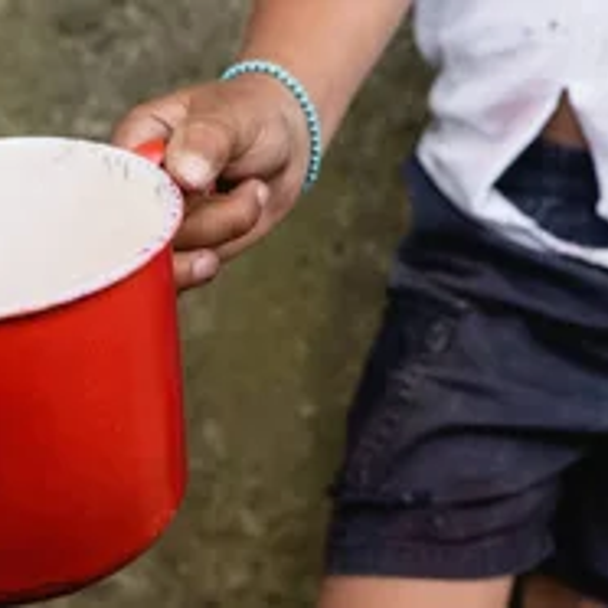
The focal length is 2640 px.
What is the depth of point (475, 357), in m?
0.930
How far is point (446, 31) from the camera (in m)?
0.930
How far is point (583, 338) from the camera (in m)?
0.930
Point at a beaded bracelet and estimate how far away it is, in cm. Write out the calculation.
Position in the image: (299, 96)
Endpoints: (256, 60), (318, 178)
Span in the image = √((318 − 256)² + (178 − 60)²) = 133 px
Physical span ≈ 4.2 cm
Depth = focal length × physical span ÷ span in the image = 2640 × 4.2 ÷ 133 = 83.4 cm
